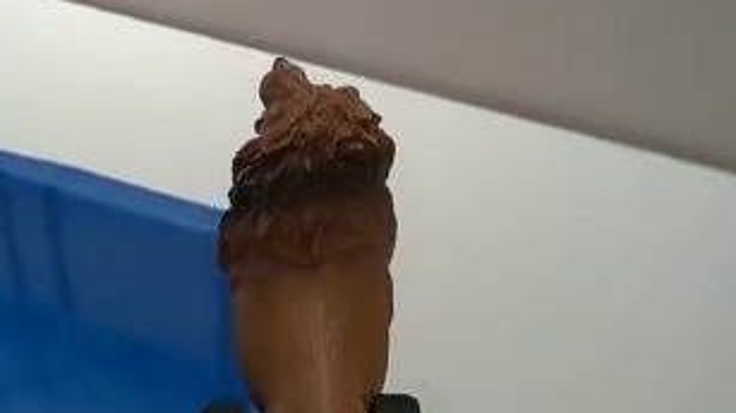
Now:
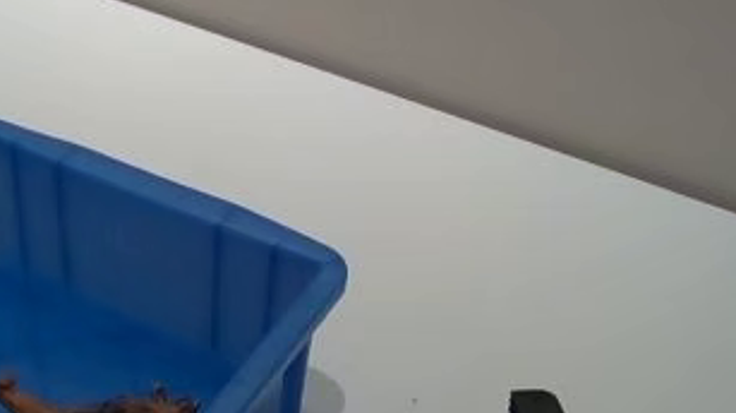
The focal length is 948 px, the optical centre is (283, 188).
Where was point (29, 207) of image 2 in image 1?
[20, 235]
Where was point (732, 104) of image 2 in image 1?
[723, 63]
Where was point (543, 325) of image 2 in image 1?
[556, 306]
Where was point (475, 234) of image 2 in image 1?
[477, 217]
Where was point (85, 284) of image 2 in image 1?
[85, 309]
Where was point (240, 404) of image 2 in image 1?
out of view
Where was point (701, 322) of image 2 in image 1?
[714, 289]
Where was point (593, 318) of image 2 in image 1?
[606, 294]
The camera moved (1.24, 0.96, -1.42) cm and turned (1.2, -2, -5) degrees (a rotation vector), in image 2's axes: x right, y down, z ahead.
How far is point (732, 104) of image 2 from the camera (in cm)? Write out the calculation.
Match in image 1: (723, 63)
Lens distortion: small
Without the rotation = (723, 63) rotated by (-1.2, 2, 5) degrees = (771, 122)
Parallax in x = 771 - 732 = 39 px
Pixels from centre = 771 - 283 = 488 px
Depth = (focal length × move right - pixels from centre × move ahead) / parallax = (948 × 1.24 - 488 × (-1.42)) / 39 = (1175.52 - (-692.96)) / 39 = 1868.48 / 39 = 47.9 cm
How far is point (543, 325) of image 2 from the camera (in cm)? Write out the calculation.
Match in image 1: (556, 306)
Lens distortion: small
Without the rotation = (556, 306) rotated by (-1.2, 2, 5) degrees = (581, 353)
Parallax in x = 581 - 543 = 38 px
Pixels from centre = 581 - 283 = 298 px
Depth = (focal length × move right - pixels from centre × move ahead) / parallax = (948 × 1.24 - 298 × (-1.42)) / 38 = (1175.52 - (-423.16)) / 38 = 1598.68 / 38 = 42.1 cm
